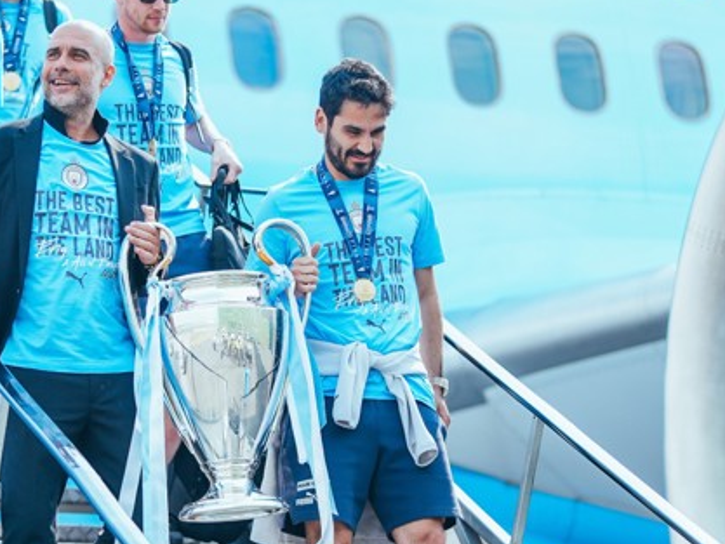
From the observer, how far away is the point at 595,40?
32.5 feet

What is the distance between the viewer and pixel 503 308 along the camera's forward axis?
8.85m

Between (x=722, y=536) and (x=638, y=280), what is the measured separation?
2.56m

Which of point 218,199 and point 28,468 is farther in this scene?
point 218,199

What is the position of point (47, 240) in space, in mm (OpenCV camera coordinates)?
(-709, -70, 5020)

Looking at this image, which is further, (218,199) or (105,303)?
(218,199)

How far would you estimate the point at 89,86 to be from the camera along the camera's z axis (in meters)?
5.07

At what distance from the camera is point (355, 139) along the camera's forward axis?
535 cm

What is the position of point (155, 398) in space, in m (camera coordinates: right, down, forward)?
(-0.43, 0.26, 4.62)

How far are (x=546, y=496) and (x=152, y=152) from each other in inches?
123

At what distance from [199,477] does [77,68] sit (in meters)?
1.06

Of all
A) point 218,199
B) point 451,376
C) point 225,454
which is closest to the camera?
point 225,454

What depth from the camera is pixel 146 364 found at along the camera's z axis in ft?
15.4

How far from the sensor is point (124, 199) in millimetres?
5116

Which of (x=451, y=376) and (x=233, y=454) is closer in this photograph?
(x=233, y=454)

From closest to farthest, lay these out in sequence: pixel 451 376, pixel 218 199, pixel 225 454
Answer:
pixel 225 454 < pixel 218 199 < pixel 451 376

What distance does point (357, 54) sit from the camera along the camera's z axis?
929 cm

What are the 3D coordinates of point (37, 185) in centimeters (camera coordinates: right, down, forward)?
(-73, -20, 503)

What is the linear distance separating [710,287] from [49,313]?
210cm

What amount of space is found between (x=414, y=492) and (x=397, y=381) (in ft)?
0.87

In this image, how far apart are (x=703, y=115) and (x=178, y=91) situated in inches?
177

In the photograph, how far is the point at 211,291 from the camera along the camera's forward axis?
476cm

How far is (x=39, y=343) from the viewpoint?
4.98m
